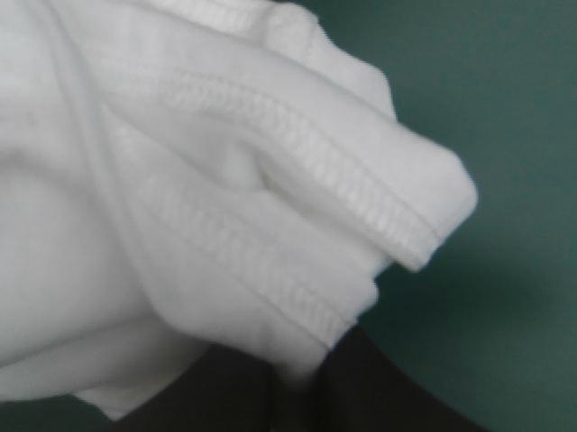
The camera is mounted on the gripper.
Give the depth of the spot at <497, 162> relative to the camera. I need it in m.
0.115 m
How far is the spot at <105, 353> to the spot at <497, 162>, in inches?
4.3 in
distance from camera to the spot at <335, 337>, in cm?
8.7 cm
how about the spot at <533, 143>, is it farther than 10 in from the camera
no
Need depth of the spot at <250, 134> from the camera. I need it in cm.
9.1 cm
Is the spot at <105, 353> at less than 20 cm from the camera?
yes
